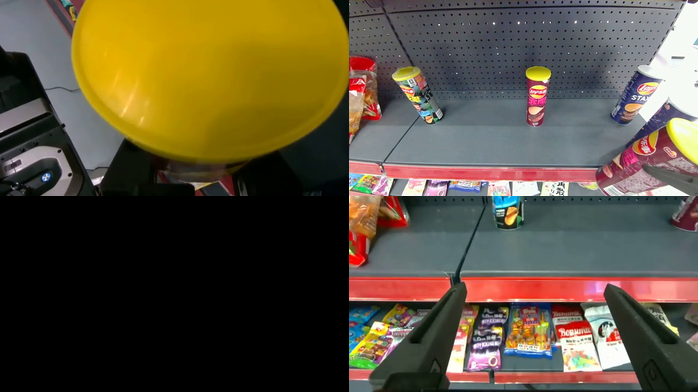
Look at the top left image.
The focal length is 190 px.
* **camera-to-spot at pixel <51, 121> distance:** 0.45 m
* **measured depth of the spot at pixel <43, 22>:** 1.77 m
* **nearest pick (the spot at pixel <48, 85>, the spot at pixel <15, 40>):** the spot at pixel <48, 85>
